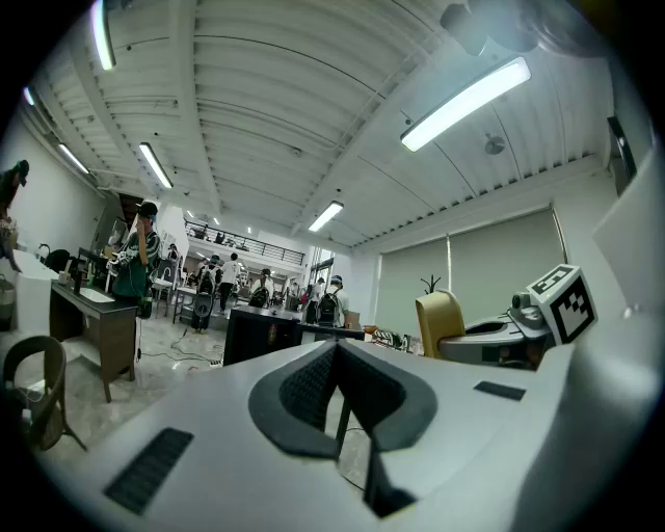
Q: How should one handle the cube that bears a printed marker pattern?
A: Hold it by its edges so that the printed pattern is neither scratched nor covered.
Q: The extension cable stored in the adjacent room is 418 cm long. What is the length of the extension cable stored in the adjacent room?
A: The extension cable is 418 cm long.
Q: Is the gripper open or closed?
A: It appears open.
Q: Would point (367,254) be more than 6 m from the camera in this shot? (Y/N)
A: N
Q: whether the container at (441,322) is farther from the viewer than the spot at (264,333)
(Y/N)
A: N
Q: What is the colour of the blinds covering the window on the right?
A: Greyish green.
